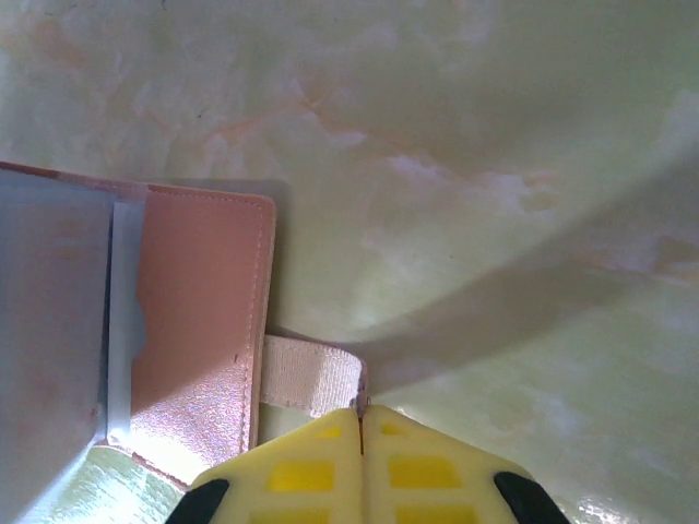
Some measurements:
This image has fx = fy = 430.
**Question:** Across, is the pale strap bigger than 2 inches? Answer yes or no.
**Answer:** No.

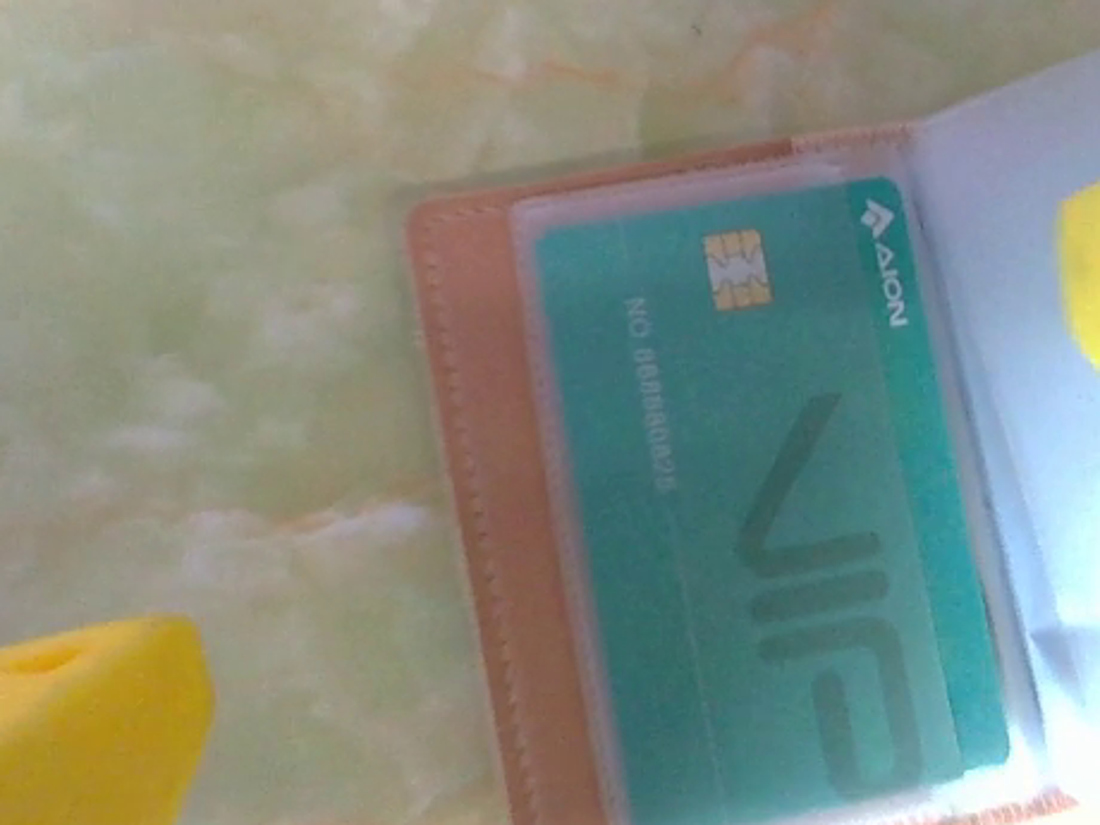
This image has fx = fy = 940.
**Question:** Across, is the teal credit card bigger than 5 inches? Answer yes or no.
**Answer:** No.

